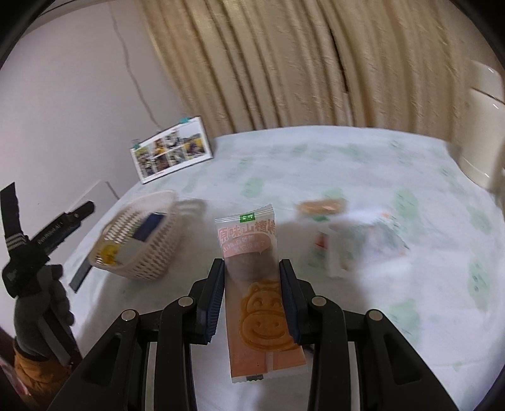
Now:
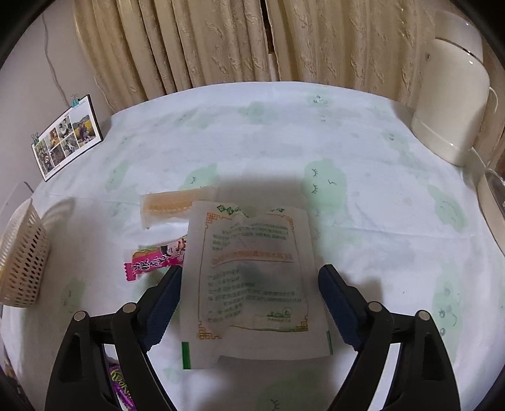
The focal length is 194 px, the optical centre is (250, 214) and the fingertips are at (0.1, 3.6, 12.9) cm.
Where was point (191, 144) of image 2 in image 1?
[314, 172]
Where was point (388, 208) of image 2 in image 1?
[441, 218]
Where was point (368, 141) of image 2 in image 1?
[430, 176]
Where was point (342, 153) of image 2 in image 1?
[414, 185]
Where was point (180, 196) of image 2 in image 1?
[329, 205]
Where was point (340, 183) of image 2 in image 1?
[414, 204]
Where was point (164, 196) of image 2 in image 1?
[317, 204]
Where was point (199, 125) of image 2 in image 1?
[315, 158]
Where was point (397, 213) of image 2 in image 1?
[447, 221]
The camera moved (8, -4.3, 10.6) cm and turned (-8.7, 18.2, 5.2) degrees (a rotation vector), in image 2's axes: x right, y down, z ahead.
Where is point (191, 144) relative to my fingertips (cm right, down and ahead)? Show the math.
Match in image 1: (314, 172)
Lens distortion: too large to triangulate
Estimated depth ≈ 24.2 cm
Right of the camera ≈ -8.1 cm
Down from the camera ≈ -9.5 cm
Offset = (right, down, depth) - fingertips = (-8.1, -9.5, 24.2) - (0.1, 3.6, 12.9) = (-8.2, -13.1, 11.3) cm
Would the fingertips close on that exact spot? no
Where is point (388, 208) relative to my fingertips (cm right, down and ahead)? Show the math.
Match in image 1: (441, 218)
Lens distortion: too large to triangulate
Estimated depth ≈ 13.9 cm
Right of the camera ≈ 12.1 cm
Down from the camera ≈ -0.5 cm
Offset = (right, down, depth) - fingertips = (12.1, -0.5, 13.9) - (0.1, 3.6, 12.9) = (12.0, -4.1, 1.0) cm
Would the fingertips close on that exact spot? no
